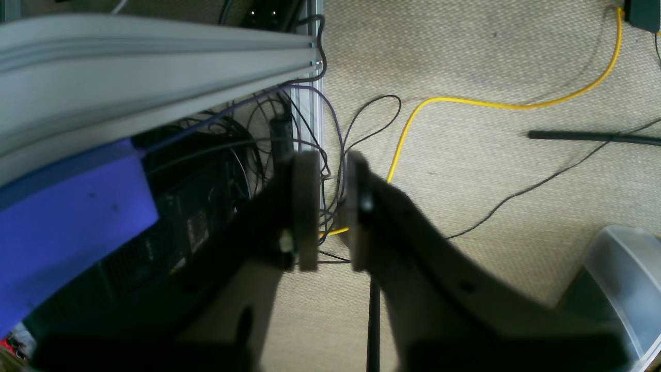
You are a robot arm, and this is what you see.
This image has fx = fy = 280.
**Question:** I need to know which is nearer the camera, the surface at (635, 40) or the surface at (95, 275).
**Answer:** the surface at (95, 275)

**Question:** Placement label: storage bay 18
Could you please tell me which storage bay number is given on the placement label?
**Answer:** The placement label gives storage bay 18.

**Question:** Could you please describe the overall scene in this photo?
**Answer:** The camera looks down past dark, blurry gripper fingers at a beige, fabric-like surface crossed by several thin cables. On the left there are pale grey rails or panels, a blue-purple block-like part and a tangle of dark wires. A few other items sit near the right edge, including a dark rod and a pale, angular object.

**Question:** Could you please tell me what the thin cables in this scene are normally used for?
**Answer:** Cables like these are normally used to carry electrical power or signals between devices.

**Question:** what depth is the metal rail near (129, 51) at
(Unit: centimetres) No need to be exact.
**Answer:** 15 centimeters

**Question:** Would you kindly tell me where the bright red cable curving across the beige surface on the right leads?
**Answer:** That cable is yellow, not red; it runs up toward a dark object at the top right.

**Question:** What's the depth of the surface at (346, 83) in this frame? (Unit: centimetres) No need to be exact.
**Answer:** 59 centimeters

